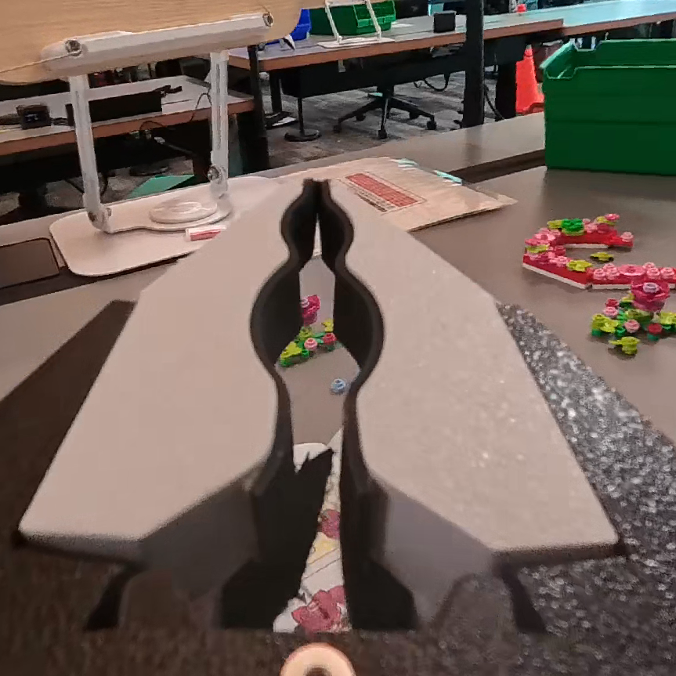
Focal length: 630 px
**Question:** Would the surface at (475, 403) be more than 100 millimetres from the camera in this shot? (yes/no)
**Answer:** no

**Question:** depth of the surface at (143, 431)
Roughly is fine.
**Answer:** 77 millimetres

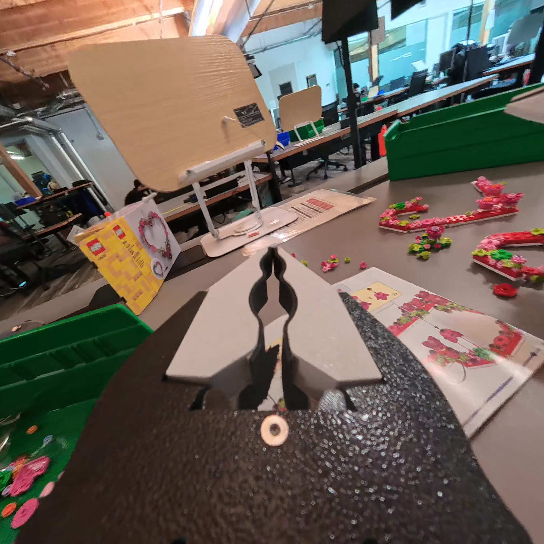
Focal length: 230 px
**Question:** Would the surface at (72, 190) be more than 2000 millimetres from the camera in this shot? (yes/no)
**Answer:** yes

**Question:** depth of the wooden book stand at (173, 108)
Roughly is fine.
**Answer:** 417 millimetres

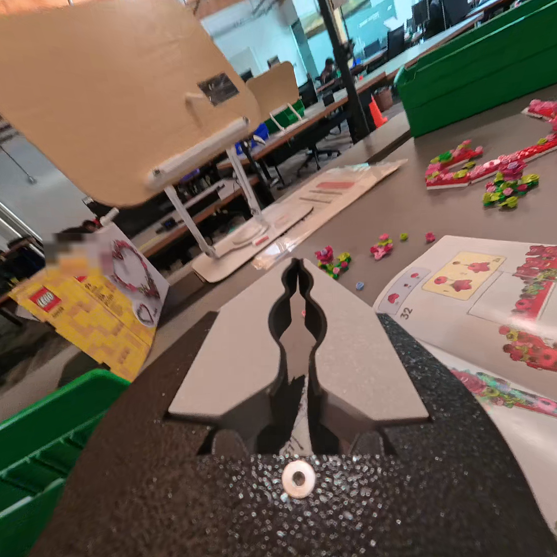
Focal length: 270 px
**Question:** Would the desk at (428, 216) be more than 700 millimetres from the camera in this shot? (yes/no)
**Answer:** no

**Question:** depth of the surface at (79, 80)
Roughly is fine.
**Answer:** 367 millimetres

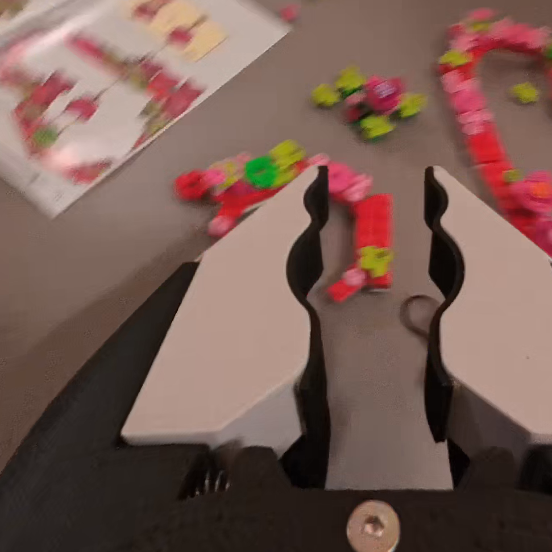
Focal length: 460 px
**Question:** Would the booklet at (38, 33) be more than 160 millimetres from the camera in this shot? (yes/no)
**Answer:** yes

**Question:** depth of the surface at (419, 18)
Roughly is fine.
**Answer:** 272 millimetres

